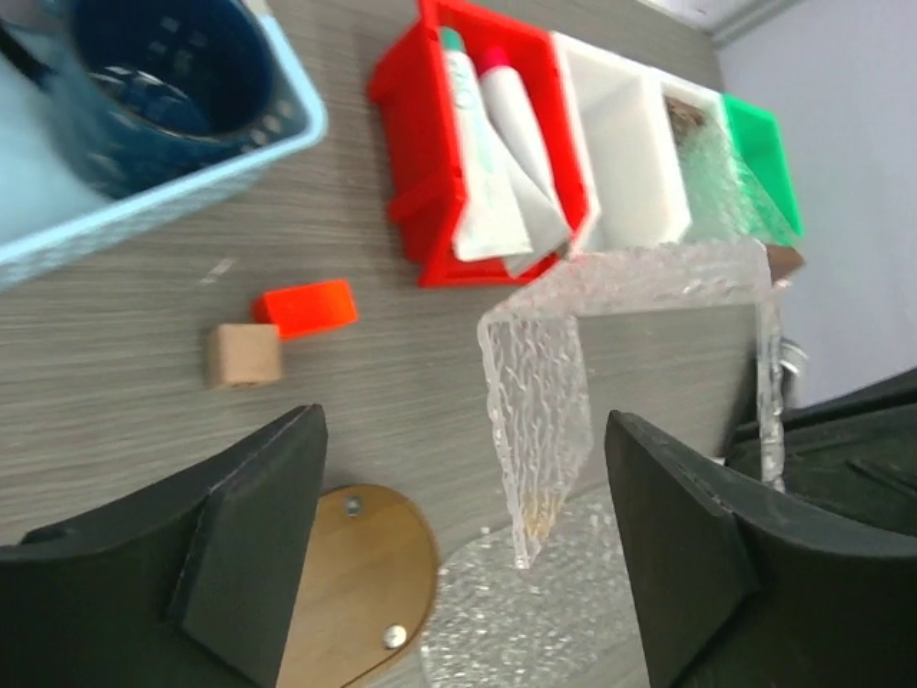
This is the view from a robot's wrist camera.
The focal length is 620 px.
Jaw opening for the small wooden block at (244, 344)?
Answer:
roughly 4 cm
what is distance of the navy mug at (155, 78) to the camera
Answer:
Looks like 32 cm.
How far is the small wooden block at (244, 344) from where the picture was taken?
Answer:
32 cm, roughly.
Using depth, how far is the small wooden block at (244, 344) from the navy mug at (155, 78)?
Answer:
It comes to 15 cm.
